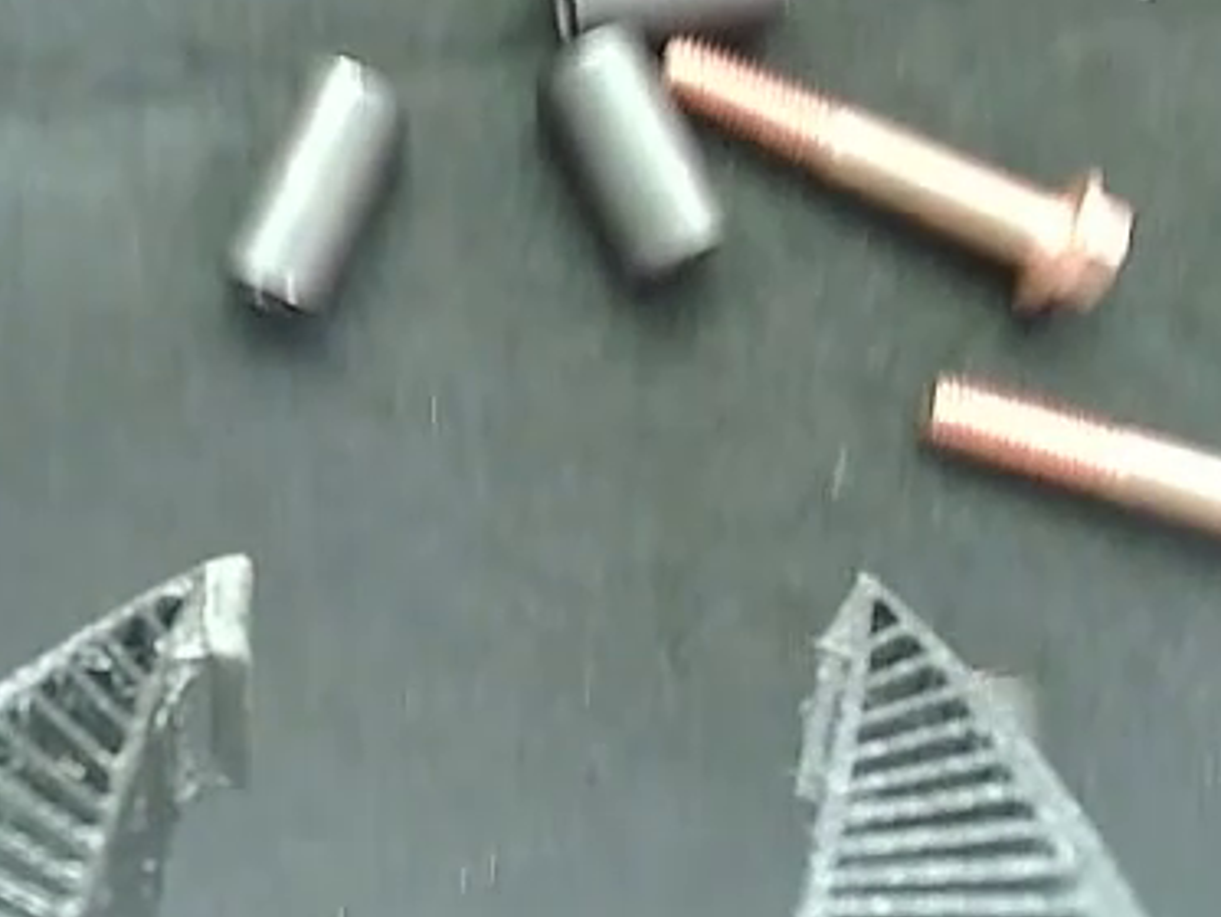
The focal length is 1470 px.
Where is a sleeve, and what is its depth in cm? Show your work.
Position in the image: (315, 178)
Edge pixels: (265, 164), (371, 215)
Size in pixels = √((371 − 265)² + (215 − 164)²) = 118 px
Actual size ≈ 1.7 cm
Distance = focal length × actual size / size in pixels = 1470 × 1.7 / 118 = 21.2 cm
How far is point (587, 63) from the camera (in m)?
0.212
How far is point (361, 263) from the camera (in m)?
0.223
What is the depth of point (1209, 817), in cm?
21.3
